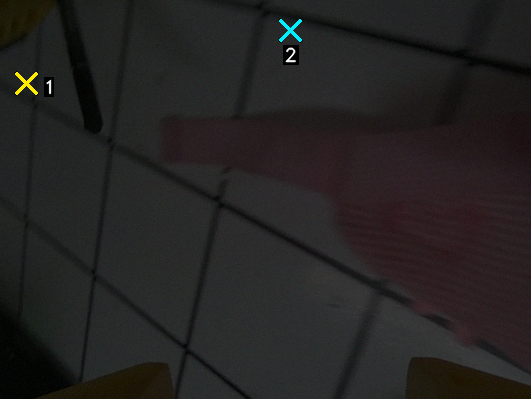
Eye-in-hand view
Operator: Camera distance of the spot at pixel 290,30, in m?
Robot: It's 0.212 m away.
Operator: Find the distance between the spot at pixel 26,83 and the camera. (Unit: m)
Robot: Its depth is about 0.359 m.
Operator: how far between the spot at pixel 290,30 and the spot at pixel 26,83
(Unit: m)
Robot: ~0.245 m
